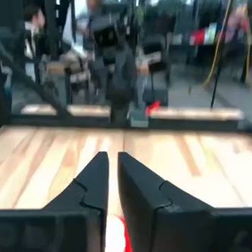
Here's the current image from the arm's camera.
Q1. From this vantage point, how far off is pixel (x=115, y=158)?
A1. Approx. 538 millimetres.

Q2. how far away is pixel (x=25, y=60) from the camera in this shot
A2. Approx. 1736 millimetres.

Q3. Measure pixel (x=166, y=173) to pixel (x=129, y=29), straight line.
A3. Approx. 299 millimetres.

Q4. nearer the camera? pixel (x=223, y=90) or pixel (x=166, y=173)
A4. Pixel (x=166, y=173).

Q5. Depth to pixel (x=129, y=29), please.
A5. Approx. 427 millimetres.

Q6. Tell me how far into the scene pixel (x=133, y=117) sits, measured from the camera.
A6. Approx. 692 millimetres.

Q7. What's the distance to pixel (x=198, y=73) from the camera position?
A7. Approx. 4844 millimetres.

